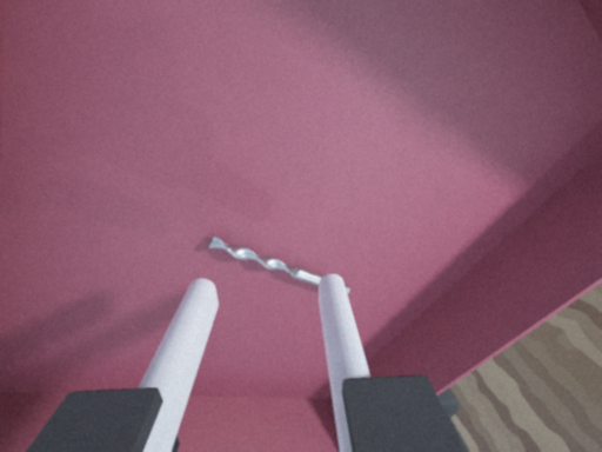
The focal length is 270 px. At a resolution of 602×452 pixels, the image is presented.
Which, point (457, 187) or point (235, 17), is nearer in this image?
point (235, 17)

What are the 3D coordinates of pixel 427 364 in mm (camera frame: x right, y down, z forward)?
(90, 99, 194)

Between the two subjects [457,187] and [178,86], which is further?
[457,187]

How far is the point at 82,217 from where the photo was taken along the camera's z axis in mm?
110

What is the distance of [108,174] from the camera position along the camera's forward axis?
10.2 centimetres

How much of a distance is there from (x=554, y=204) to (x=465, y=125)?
9.0 centimetres

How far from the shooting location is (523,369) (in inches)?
18.37

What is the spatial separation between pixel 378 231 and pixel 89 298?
15.1cm

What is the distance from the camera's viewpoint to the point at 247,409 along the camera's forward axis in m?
0.22

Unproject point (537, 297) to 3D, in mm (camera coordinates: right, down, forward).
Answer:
(133, 40, 153)

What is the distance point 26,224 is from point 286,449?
229mm

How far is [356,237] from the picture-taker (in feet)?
0.49

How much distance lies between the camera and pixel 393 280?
178 mm

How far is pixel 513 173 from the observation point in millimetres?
145

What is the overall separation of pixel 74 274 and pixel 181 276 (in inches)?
1.78

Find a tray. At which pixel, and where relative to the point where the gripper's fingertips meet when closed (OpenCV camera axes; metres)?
(294,170), offset (0.010, -0.050, 0.013)

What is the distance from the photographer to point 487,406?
0.51 metres

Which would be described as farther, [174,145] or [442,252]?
[442,252]
